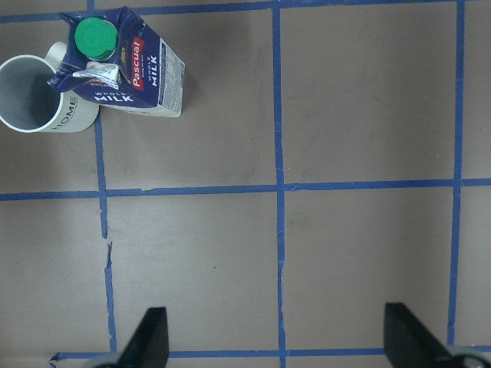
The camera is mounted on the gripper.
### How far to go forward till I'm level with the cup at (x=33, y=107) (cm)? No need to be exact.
Something like 30 cm.

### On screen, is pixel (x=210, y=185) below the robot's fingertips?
No.

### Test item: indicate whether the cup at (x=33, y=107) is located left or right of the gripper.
Going by the photo, left.

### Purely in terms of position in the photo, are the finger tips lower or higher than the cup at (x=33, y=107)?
In the photo, the finger tips appear lower than the cup at (x=33, y=107).

